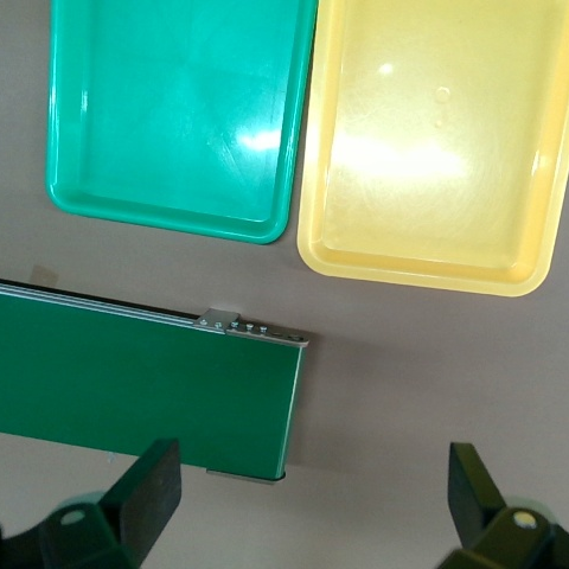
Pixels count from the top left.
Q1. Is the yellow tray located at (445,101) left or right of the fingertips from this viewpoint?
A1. right

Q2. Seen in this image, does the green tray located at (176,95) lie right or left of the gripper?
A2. left

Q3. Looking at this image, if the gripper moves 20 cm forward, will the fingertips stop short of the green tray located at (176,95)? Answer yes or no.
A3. yes

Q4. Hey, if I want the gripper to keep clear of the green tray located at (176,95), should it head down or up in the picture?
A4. down

